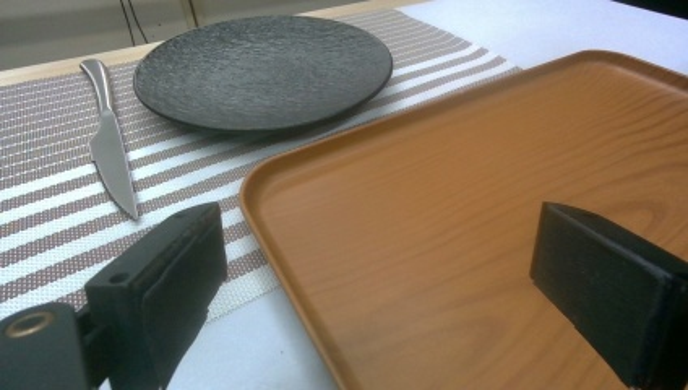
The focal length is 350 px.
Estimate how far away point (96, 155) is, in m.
0.236
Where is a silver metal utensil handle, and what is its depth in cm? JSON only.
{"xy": [91, 67], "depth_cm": 32.0}
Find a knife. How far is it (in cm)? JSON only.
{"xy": [107, 156], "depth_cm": 23.7}
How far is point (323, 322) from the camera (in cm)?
15.6
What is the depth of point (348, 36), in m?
0.336
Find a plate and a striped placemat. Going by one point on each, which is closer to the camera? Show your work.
Plate: at (266, 73), depth ≈ 29.8 cm
Striped placemat: at (67, 231), depth ≈ 19.1 cm
Compare the depths: 19.1 < 29.8
Answer: striped placemat
